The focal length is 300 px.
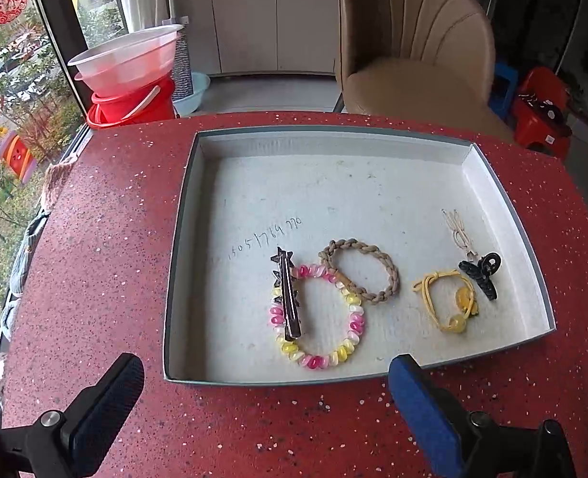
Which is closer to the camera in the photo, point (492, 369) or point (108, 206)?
point (492, 369)

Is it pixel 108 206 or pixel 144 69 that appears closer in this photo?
pixel 108 206

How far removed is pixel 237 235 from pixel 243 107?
1224 mm

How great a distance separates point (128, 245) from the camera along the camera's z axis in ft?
0.699

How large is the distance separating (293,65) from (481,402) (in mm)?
1546

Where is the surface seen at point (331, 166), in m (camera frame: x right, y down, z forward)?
(0.035, -0.066, 0.264)

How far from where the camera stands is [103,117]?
81.8cm

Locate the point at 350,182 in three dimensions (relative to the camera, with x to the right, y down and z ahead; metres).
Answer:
(0.050, -0.050, 0.255)

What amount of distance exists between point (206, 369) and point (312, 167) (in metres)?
0.190

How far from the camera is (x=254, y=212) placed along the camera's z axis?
230mm

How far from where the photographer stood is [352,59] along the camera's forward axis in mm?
634

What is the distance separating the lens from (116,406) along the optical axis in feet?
0.233

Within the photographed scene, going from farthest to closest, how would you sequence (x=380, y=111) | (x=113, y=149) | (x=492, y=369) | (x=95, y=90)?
(x=95, y=90) → (x=380, y=111) → (x=113, y=149) → (x=492, y=369)

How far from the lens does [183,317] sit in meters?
0.169

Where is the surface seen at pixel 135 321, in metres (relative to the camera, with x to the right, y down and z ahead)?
(-0.111, 0.056, 0.180)

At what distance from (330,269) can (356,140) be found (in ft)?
0.448

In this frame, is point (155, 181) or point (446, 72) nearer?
point (155, 181)

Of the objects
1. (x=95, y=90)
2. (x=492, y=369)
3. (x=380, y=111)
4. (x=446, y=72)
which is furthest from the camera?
(x=446, y=72)

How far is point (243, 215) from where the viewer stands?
0.749ft

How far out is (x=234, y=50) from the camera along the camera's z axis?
4.028 feet

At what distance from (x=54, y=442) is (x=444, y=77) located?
1.024m

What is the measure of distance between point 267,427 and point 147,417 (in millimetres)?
78

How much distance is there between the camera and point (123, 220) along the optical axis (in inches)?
8.91
